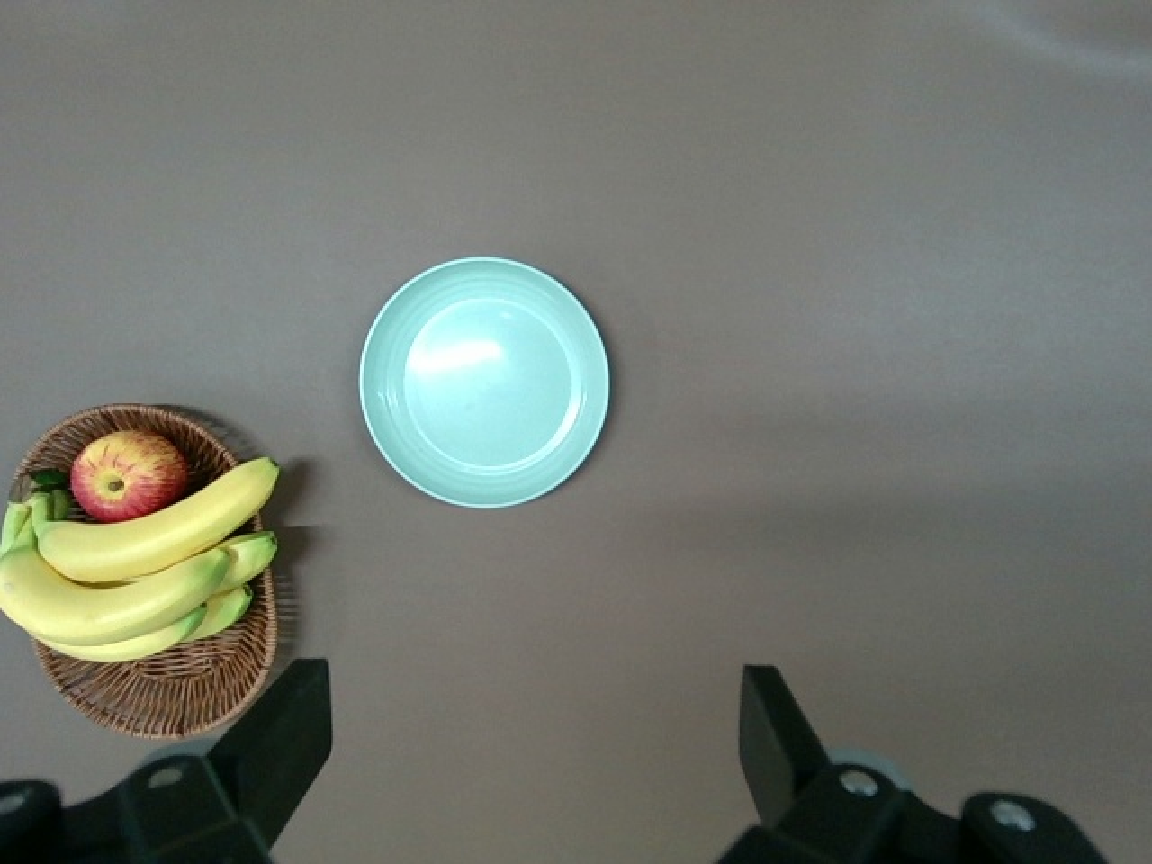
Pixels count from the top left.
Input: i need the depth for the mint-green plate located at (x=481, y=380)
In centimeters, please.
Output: Maybe 57.1 cm.
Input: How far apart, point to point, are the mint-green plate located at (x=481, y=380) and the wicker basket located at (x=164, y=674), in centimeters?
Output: About 37.3 cm.
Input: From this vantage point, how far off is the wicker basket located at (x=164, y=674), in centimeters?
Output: Estimated at 59.4 cm.
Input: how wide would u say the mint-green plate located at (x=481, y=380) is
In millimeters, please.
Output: 199 mm or so.
